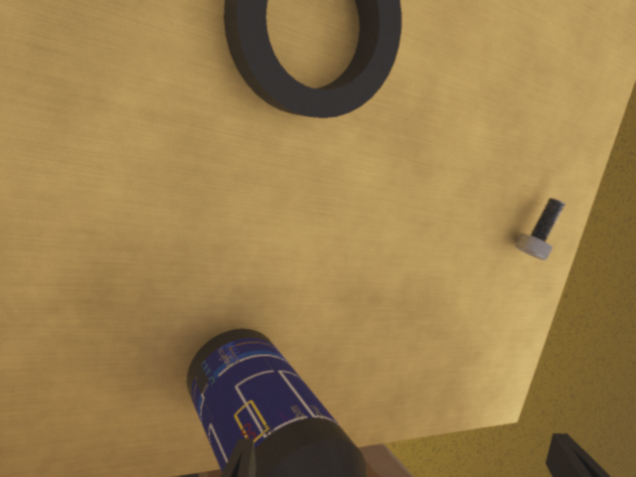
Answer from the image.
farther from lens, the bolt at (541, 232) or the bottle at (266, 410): the bolt
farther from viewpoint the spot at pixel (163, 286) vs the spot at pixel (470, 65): the spot at pixel (470, 65)
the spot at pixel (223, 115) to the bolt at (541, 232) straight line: 310 mm
